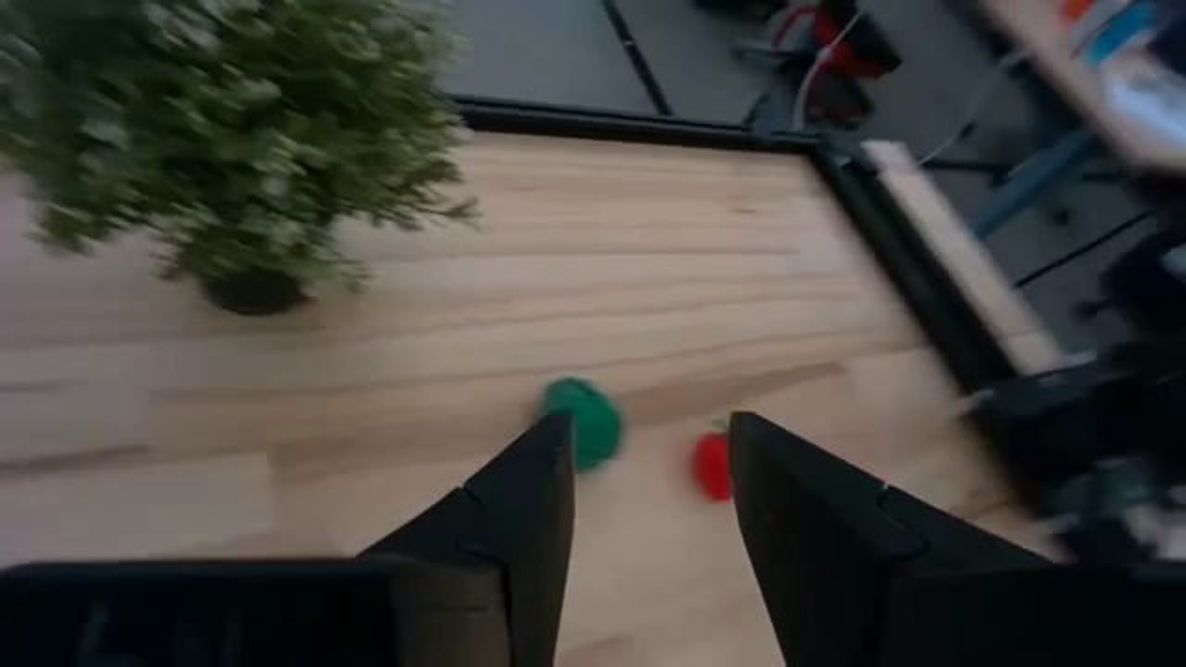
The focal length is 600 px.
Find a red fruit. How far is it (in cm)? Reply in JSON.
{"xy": [710, 456], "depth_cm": 37.4}
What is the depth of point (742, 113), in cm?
240.8
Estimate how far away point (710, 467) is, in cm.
37.4
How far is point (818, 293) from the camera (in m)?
0.53
